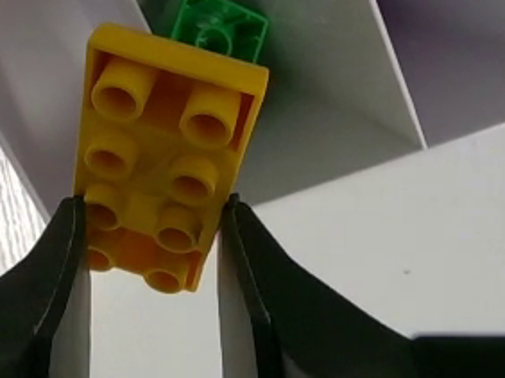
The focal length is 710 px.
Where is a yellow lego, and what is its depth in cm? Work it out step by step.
Location: (171, 108)
Endpoints: (80, 140), (231, 185)
Size in the image = √((231 - 80)² + (185 - 140)²) = 158 px
True size ≈ 3.0 cm
Depth = focal length × true size / size in the image = 710 × 3.0 / 158 = 13.5 cm
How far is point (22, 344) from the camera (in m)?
0.08
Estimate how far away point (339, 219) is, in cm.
31.9
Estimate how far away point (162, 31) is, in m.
0.24
